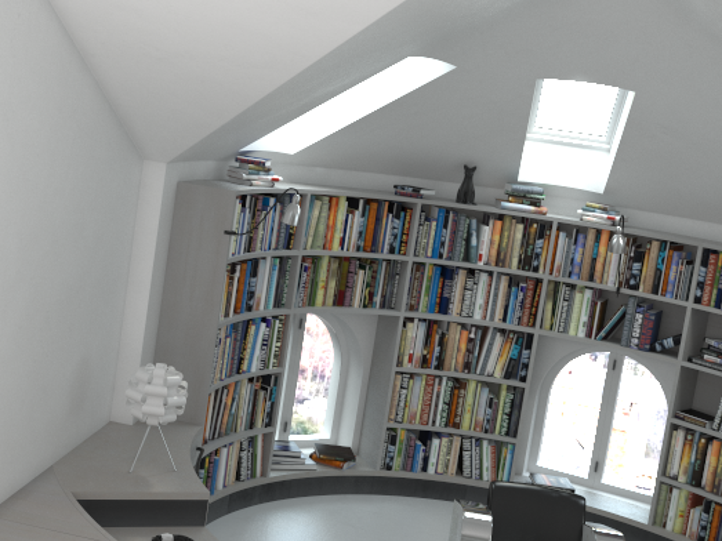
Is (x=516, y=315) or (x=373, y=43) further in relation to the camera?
(x=516, y=315)

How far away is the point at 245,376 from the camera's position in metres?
7.48

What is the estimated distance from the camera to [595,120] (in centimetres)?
2109

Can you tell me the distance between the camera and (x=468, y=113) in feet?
25.5

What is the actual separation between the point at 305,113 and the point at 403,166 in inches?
37.1

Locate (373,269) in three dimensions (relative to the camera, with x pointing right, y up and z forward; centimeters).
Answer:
(8, 1, 824)

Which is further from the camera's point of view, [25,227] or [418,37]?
[418,37]

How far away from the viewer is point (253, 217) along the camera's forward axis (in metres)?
7.25

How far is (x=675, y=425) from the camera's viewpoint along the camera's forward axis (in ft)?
27.2

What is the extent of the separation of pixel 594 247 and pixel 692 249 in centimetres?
64

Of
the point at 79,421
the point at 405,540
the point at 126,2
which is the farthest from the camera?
the point at 405,540

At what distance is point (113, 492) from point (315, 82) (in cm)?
215

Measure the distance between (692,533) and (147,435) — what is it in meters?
3.68

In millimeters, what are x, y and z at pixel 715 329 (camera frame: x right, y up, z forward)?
(2307, -377, 8319)

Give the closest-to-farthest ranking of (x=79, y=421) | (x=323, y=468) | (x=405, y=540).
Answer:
1. (x=79, y=421)
2. (x=405, y=540)
3. (x=323, y=468)

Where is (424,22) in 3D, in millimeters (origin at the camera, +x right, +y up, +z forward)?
(277, 1088, 5384)

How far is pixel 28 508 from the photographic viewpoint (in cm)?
528

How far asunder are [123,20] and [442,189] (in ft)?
13.3

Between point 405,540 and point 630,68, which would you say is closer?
point 630,68

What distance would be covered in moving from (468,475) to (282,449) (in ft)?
4.42

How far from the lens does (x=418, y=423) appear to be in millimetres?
8568

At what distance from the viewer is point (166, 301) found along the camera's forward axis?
6.94 m

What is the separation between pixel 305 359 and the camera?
94.5 feet
